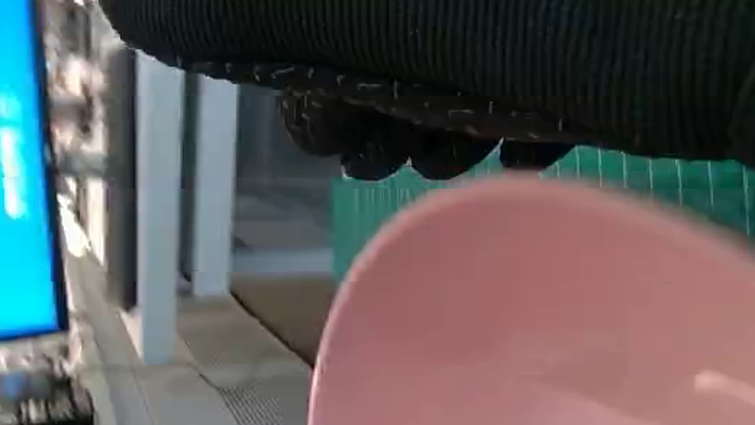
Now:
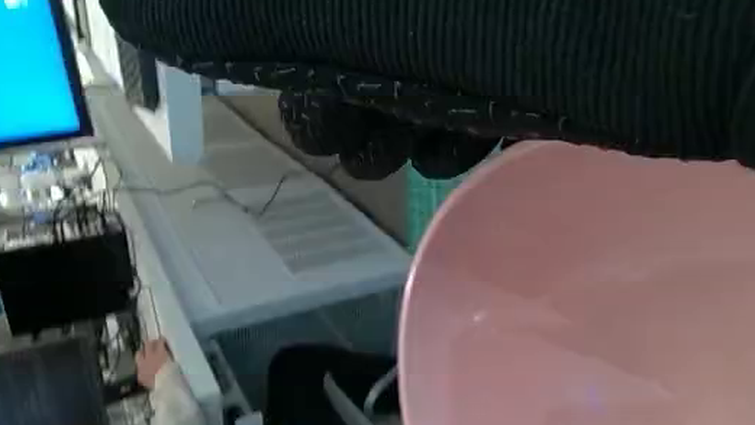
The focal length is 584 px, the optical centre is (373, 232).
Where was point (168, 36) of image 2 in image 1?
on the gripper
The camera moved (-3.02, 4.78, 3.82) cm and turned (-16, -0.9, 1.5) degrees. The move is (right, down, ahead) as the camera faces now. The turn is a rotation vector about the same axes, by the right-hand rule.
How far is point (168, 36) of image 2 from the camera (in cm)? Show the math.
In image 1: it moves with the camera, so can't triangulate
Depth ≈ 8.1 cm
